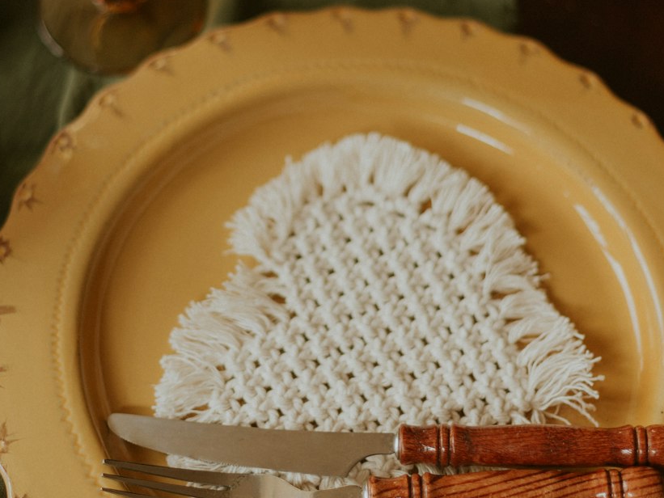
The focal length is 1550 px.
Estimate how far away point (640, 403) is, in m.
0.52
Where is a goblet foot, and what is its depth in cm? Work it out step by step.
Position in the image: (120, 30)
Endpoints: (39, 32), (206, 6)
Size in the image = sqrt((206 - 39)^2 + (32 - 6)^2) = 169 px
Physical size ≈ 6.9 cm
Depth = focal length * physical size / size in the image = 1550 * 6.9 / 169 = 63.3 cm
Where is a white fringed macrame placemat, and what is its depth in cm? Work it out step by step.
Position in the image: (372, 316)
Endpoints: (172, 338), (547, 297)
Size in the image = sqrt((547 - 172)^2 + (338 - 297)^2) = 377 px
Physical size ≈ 12.9 cm
Depth = focal length * physical size / size in the image = 1550 * 12.9 / 377 = 53.0 cm
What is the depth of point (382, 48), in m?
0.59
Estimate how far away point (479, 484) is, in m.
0.48
